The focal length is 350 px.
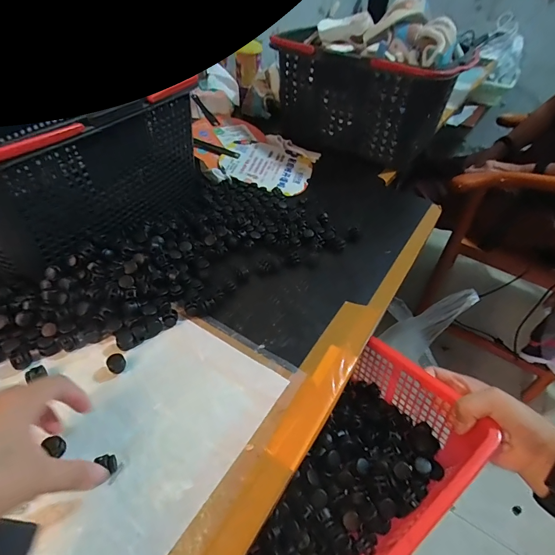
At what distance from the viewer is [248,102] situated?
792mm

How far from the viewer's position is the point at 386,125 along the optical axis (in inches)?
24.67

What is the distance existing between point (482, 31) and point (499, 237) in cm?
92.5

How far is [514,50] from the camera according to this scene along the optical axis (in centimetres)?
132.3

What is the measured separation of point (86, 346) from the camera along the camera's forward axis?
36.6 cm

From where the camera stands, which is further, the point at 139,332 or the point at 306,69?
the point at 306,69

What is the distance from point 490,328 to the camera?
116.6cm

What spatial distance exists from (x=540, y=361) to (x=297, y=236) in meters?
0.95

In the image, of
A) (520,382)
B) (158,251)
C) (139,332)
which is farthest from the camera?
(520,382)

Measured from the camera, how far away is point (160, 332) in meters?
0.38

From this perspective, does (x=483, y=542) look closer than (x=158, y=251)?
No

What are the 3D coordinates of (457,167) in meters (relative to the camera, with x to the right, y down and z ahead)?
(0.512, -0.313, 0.990)

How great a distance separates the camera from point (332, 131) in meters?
0.69

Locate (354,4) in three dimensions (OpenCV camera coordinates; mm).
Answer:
(290, -1025, 1308)

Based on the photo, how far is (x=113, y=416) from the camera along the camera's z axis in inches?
12.47

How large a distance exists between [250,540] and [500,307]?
1.14 m

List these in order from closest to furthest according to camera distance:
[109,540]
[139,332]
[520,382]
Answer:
[109,540], [139,332], [520,382]

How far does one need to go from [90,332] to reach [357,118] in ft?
1.85

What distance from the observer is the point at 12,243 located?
0.35m

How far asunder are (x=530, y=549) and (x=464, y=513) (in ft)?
0.47

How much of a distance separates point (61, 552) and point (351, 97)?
2.312 ft

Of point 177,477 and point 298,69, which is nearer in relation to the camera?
point 177,477

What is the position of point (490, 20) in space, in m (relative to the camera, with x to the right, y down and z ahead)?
(0.857, -1.031, 1.402)
